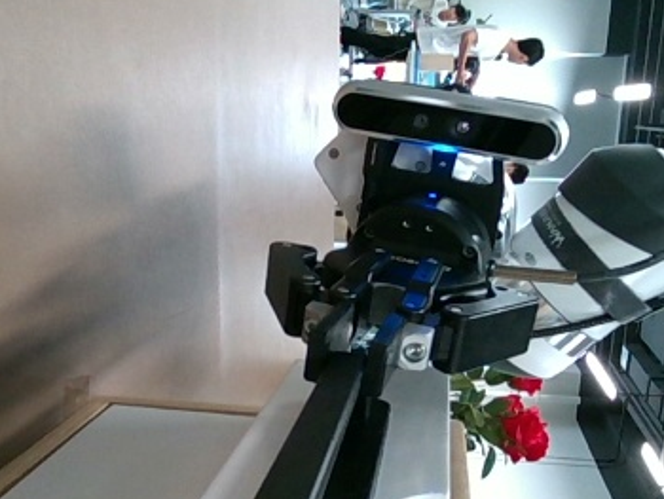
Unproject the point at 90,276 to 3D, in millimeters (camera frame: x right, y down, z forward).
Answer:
(-136, 15, 407)

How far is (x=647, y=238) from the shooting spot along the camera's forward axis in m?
0.46

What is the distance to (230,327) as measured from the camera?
0.72 metres

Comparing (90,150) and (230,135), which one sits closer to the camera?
(90,150)

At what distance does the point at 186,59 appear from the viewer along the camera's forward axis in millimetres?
553

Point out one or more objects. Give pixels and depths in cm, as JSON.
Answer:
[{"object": "handle", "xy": [327, 448], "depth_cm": 18.9}]

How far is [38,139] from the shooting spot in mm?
347

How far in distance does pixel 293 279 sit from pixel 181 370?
10.86 inches

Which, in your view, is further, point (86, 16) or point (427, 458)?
point (86, 16)

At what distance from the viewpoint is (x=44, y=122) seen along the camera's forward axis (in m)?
0.35

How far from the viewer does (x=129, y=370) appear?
467 mm

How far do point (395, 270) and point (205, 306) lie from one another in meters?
0.34

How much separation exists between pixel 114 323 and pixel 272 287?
0.476ft

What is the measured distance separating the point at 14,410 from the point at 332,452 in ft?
0.67

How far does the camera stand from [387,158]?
34.4 cm

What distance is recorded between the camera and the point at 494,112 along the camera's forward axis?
322mm

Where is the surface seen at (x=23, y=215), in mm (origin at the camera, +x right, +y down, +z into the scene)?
(-142, -15, 335)

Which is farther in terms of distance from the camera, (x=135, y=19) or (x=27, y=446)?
(x=135, y=19)
